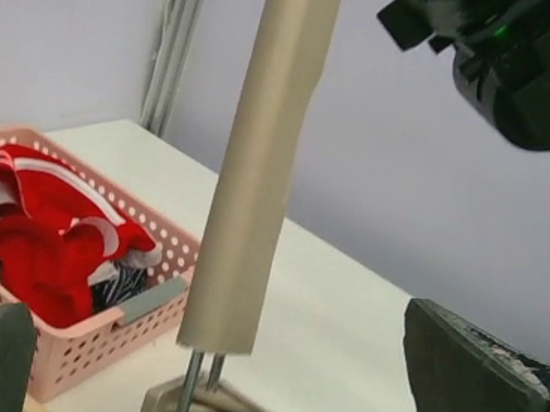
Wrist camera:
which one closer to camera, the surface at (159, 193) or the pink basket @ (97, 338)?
The pink basket @ (97, 338).
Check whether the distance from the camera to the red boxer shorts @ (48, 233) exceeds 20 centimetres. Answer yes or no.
Yes.
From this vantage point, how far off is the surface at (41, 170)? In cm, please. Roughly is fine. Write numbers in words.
Fifty-nine centimetres.
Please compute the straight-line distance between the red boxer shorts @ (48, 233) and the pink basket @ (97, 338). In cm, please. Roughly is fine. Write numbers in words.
Ten centimetres.
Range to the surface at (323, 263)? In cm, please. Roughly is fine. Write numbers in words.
Eighty-five centimetres.
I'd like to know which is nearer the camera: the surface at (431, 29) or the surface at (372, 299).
The surface at (431, 29).
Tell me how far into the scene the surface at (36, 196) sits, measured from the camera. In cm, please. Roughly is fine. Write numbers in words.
Fifty-nine centimetres.
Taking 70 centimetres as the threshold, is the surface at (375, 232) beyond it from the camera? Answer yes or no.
Yes.
